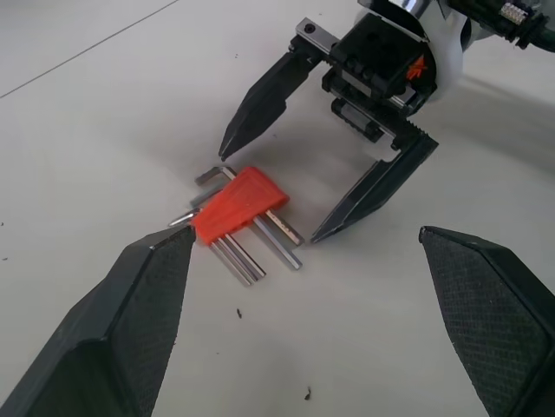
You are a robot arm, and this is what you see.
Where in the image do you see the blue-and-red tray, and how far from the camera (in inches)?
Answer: I'd need a view that shows the blue-and-red tray, and this one doesn't.
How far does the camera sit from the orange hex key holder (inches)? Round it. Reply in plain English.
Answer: The depth is 7 inches.
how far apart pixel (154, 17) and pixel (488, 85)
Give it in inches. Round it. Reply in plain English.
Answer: Around 11 inches.
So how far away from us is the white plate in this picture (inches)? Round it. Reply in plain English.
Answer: I'd need a view that shows the white plate, and this one doesn't.
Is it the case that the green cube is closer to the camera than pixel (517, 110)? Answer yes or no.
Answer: I can't spot any green cube.
